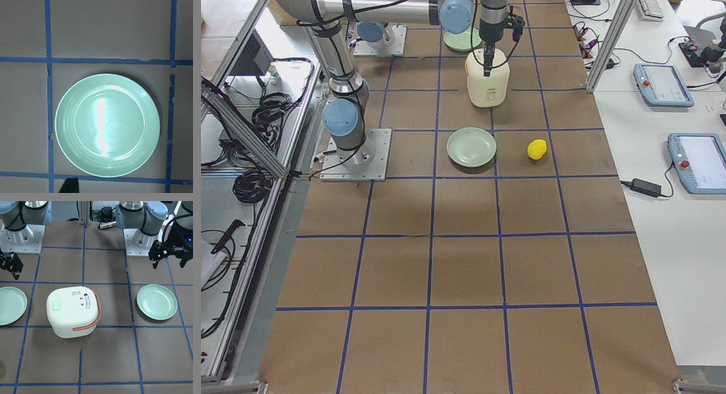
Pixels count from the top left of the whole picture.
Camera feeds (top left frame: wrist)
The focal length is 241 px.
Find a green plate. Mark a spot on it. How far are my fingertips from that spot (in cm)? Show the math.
Where the fingertips would meet: at (150, 182), depth ≈ 16.0 cm
Green plate: at (106, 125), depth ≈ 48.6 cm
Ahead = object depth - fingertip depth = 48.6 - 16.0 = 32.6 cm
Right of the fingertips ≈ -6.3 cm
Down from the fingertips ≈ 0.1 cm
Total distance = sqrt(ahead^2 + right^2 + down^2) = sqrt(32.6^2 + (-6.3)^2 + 0.1^2) = 33.2 cm
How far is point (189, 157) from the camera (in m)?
0.488
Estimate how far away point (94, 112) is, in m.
0.484
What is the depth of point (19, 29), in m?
0.474
